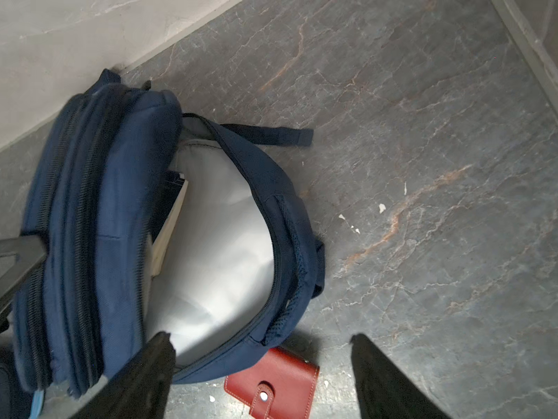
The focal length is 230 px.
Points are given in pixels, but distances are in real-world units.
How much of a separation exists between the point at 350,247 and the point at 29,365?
0.997 feet

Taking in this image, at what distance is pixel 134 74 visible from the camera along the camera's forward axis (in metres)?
0.443

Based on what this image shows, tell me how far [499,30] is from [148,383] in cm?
44.9

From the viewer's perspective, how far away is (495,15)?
297 millimetres

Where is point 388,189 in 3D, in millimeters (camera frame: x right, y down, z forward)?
(134, -24, 297)

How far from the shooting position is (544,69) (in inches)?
10.93

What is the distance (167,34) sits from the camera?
0.431 m

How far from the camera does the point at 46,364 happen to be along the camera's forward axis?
0.519 ft

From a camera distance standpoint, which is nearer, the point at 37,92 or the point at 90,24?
the point at 90,24

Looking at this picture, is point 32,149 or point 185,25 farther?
point 32,149

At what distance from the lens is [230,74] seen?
1.258 feet

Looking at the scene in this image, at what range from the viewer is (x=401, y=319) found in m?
0.275

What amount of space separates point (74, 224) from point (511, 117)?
1.423 feet

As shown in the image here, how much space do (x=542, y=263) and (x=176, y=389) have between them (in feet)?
1.518

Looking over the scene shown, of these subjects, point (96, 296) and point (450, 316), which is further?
point (450, 316)

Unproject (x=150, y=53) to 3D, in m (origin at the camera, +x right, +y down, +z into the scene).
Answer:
(-0.250, -0.281, 0.440)

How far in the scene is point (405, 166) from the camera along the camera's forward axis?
0.296 m

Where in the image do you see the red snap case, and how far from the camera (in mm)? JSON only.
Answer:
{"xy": [272, 381], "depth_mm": 270}
